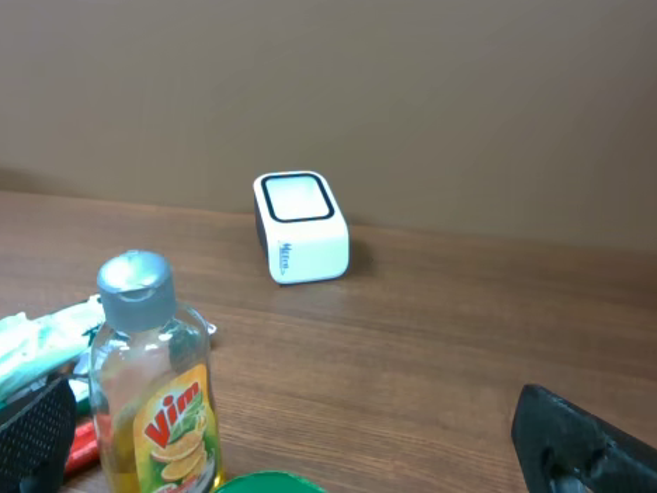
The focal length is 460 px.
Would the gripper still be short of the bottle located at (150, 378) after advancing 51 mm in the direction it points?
Yes.
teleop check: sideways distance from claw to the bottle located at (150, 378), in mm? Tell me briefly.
Best guess: 63 mm left.
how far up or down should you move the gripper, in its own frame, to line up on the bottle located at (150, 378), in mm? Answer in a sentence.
Go 67 mm down.
